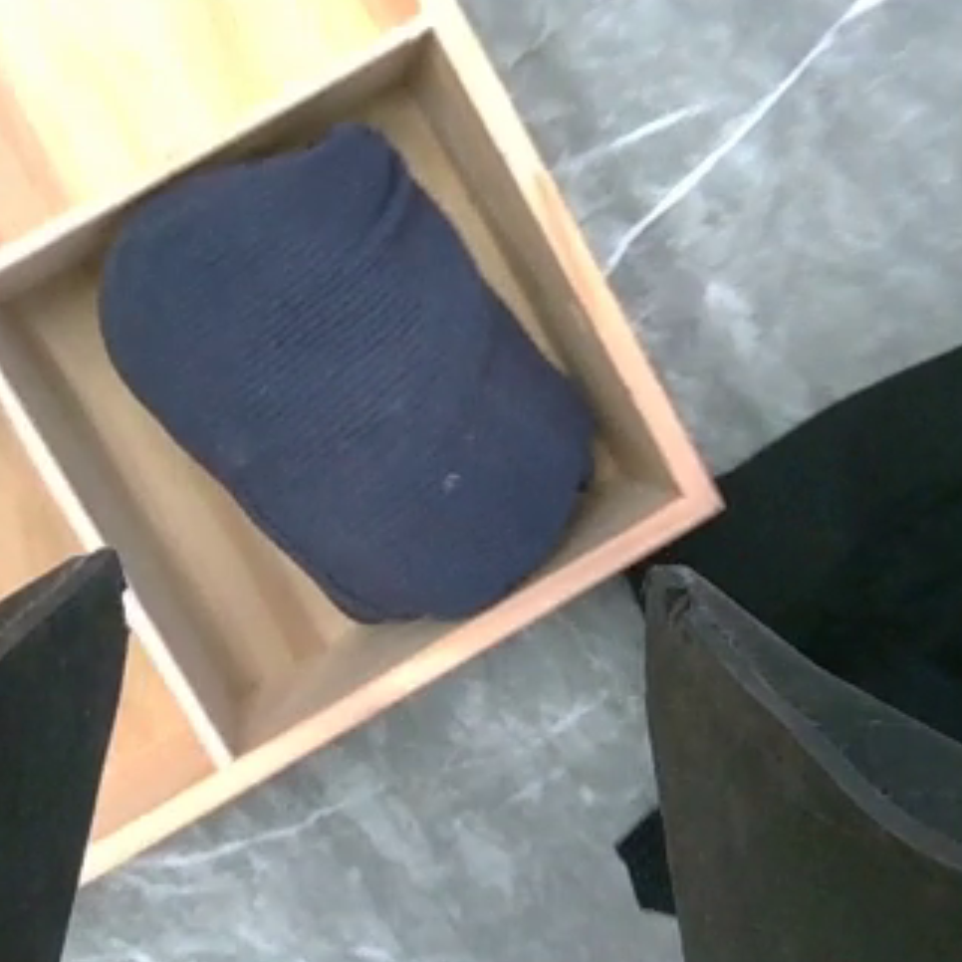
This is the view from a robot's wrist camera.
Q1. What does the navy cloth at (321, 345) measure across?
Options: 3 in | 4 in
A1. 3 in

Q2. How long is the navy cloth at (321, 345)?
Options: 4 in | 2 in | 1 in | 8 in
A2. 4 in

